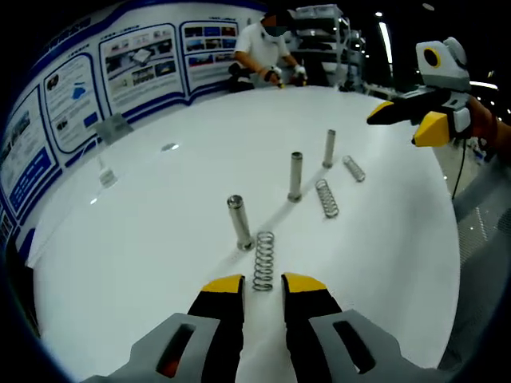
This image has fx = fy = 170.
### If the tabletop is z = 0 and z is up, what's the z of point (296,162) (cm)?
5 cm

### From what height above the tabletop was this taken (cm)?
14 cm

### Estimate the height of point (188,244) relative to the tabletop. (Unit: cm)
0 cm

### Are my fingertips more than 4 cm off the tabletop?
no

